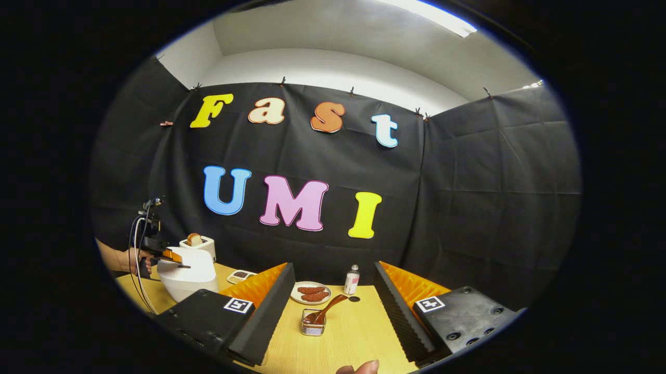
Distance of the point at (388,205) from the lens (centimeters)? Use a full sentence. The distance from the camera to the point at (388,205) is 96.6 centimeters.
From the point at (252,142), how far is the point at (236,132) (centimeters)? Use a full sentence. The direct distance between the point at (252,142) and the point at (236,132) works out to 13.8 centimeters.
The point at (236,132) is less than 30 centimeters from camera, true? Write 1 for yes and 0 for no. 0
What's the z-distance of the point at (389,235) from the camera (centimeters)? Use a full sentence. From where the picture was taken, the point at (389,235) is about 95.5 centimeters away.
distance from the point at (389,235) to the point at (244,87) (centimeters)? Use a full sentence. The distance from the point at (389,235) to the point at (244,87) is 147.9 centimeters.
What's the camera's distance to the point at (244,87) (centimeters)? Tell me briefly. The point at (244,87) is at a depth of 79.4 centimeters.
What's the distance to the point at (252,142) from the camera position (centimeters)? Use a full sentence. From the look of it, the point at (252,142) is 84.6 centimeters from the camera.
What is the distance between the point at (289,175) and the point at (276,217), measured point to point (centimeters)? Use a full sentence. In the real scene, the point at (289,175) and the point at (276,217) are separated by 27.3 centimeters, point to point.
